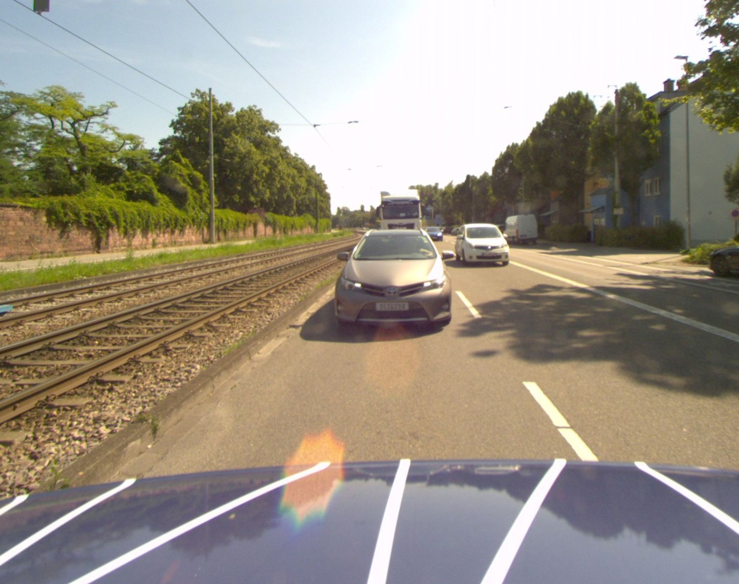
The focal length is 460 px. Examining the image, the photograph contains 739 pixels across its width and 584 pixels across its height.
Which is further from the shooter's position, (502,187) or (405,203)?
(502,187)

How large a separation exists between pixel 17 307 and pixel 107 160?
41833mm

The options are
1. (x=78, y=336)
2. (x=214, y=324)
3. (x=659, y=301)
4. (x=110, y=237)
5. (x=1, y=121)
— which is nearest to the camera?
(x=78, y=336)

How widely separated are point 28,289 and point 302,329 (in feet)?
24.9

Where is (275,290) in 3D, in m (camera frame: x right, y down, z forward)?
(-2.26, -0.09, 11.63)

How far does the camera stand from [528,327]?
7.14 meters

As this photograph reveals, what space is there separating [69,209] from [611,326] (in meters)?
21.3

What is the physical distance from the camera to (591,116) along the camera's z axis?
36688 mm

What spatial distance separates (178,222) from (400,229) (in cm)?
1418

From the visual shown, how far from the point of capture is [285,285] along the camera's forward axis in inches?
481

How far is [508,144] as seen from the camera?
59.6 meters

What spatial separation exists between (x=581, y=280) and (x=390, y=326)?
7.57 meters

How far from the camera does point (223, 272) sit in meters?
16.1

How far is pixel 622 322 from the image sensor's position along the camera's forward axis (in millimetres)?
7229

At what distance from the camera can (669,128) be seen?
93.1ft

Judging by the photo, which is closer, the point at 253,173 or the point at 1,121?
the point at 253,173

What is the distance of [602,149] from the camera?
29557 mm

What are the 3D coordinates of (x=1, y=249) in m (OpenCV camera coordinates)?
(-13.00, -1.64, 17.42)

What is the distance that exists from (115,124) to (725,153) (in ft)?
157

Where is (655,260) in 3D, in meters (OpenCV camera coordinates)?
(13.28, -1.47, 20.20)

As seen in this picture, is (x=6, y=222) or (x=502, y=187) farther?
(x=502, y=187)

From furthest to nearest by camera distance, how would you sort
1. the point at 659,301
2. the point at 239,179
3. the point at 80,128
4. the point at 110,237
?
1. the point at 239,179
2. the point at 80,128
3. the point at 110,237
4. the point at 659,301

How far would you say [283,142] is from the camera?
2536 inches
